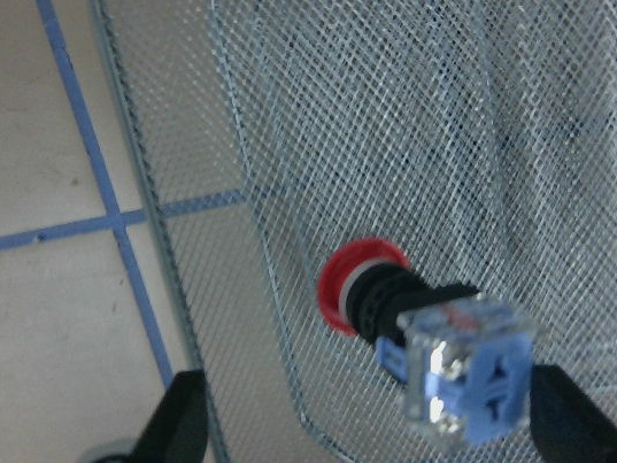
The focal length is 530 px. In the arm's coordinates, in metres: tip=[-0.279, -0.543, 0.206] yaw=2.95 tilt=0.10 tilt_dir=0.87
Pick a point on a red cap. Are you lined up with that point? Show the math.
Red cap: at (360, 251)
Going straight down, the gripper lands at: (359, 259)
Gap right in the picture ≈ 0.001 m
Gap up in the picture ≈ 0.002 m
Picture right, in the arm's axes = (cos(yaw), sin(yaw)) = (cos(2.95), sin(2.95)) = (-0.982, 0.190)
Picture up, in the arm's axes = (-sin(yaw), cos(yaw)) = (-0.190, -0.982)
Move = gap right × picture right + gap up × picture up = 0.001 × (-0.982, 0.190) + 0.002 × (-0.190, -0.982) = (-0.001, -0.002) m
New position = tip + move = (-0.279, -0.543) + (-0.001, -0.002) = (-0.280, -0.545) m
Length of the move = √((-0.001)² + (-0.002)²) = 0.002 m
Lined up (within 0.02 m)? 0.002 < 0.02, so yes
